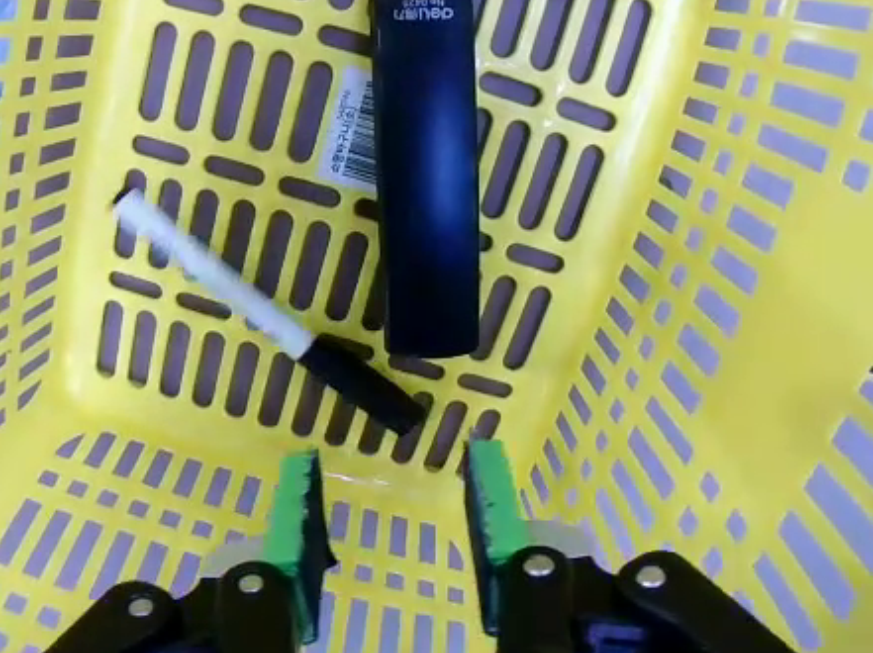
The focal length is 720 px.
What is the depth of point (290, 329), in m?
0.26
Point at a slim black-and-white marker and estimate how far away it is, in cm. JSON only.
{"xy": [323, 357], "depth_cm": 25.4}
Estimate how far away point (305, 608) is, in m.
0.11
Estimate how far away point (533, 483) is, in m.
0.26
